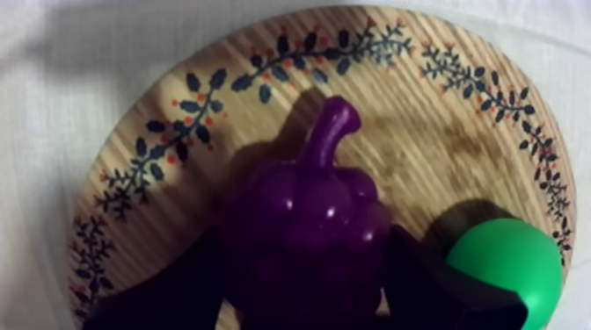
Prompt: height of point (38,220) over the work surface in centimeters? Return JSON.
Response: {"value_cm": 0.0}

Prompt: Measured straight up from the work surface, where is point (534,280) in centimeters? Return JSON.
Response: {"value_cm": 5.8}

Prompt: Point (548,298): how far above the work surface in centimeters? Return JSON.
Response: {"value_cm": 6.3}

